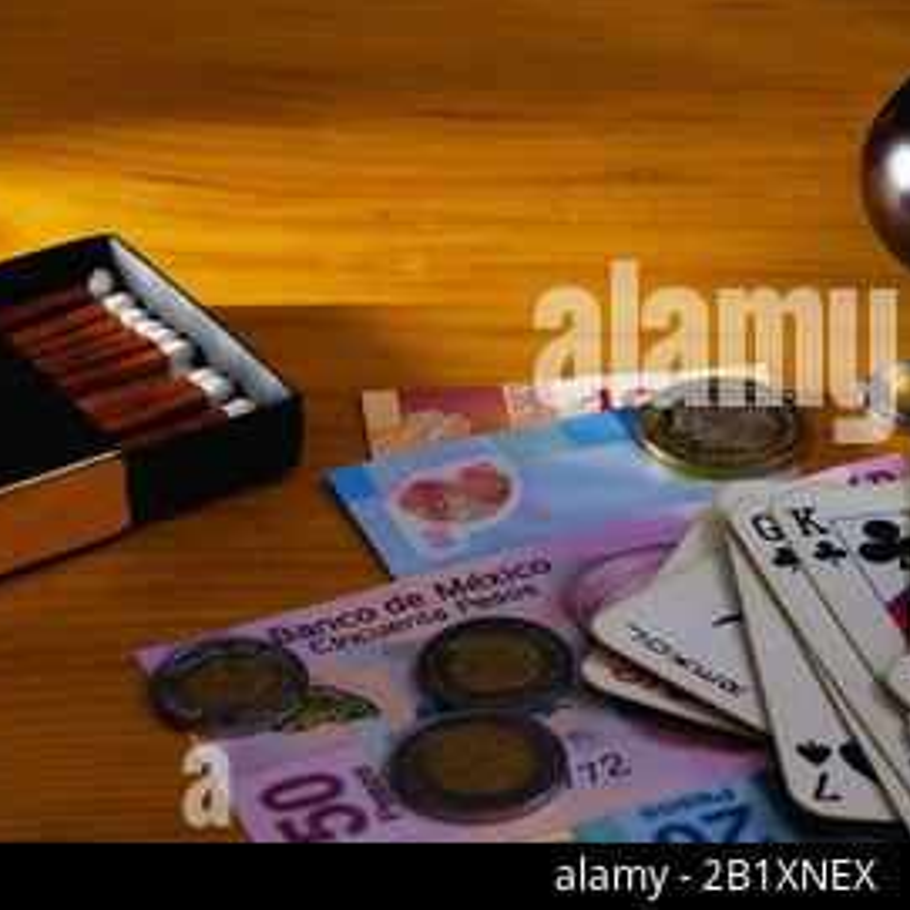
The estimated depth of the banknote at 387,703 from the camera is 0.563 meters.
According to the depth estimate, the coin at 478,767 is 0.547 meters from the camera.
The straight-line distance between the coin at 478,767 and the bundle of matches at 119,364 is 0.112 meters.
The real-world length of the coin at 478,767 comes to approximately 0.025 meters.
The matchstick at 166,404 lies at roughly 0.608 meters from the camera.
